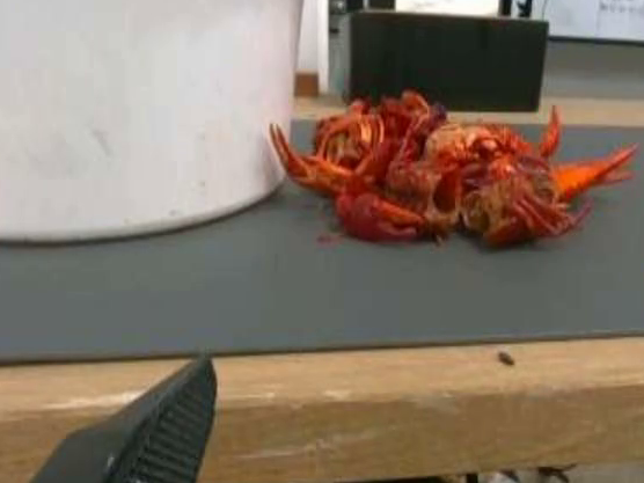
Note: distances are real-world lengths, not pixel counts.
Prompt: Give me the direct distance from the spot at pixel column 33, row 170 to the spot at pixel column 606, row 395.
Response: 8.8 inches

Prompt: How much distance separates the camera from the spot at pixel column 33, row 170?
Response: 9.6 inches

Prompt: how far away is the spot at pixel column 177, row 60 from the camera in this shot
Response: 9.6 inches

